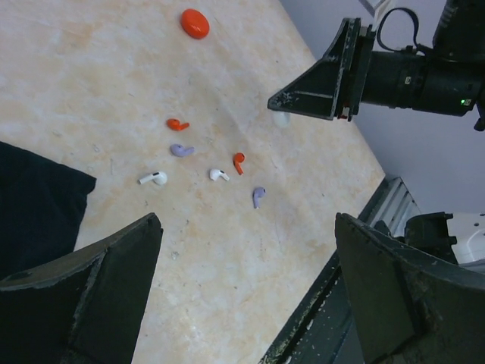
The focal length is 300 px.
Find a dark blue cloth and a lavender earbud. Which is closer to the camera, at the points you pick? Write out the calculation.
Dark blue cloth: at (44, 193), depth: about 24.2 cm
Lavender earbud: at (180, 152), depth: about 37.7 cm
Depths: 24.2 < 37.7
Answer: dark blue cloth
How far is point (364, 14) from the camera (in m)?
0.68
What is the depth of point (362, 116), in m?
0.77
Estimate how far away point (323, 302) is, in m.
0.45
